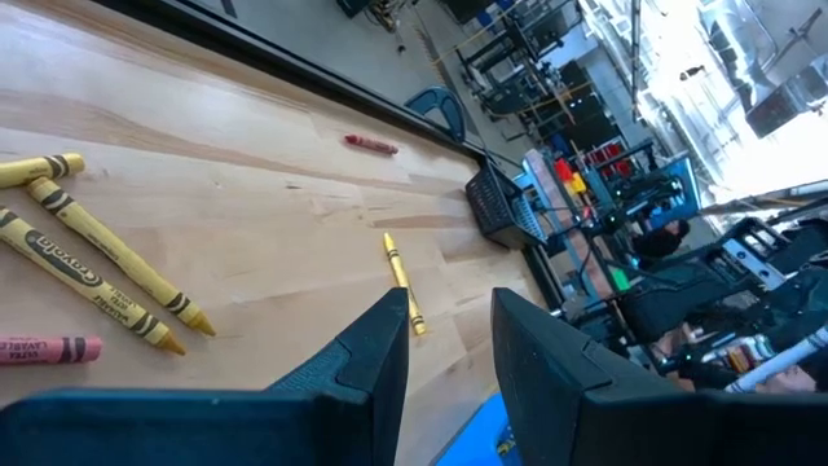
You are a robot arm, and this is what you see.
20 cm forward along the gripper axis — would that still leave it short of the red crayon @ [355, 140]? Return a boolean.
true
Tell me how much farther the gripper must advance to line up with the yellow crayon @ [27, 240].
about 4.5 cm
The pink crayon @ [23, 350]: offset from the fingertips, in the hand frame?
left: 14.0 cm, down: 2.6 cm, forward: 1.9 cm
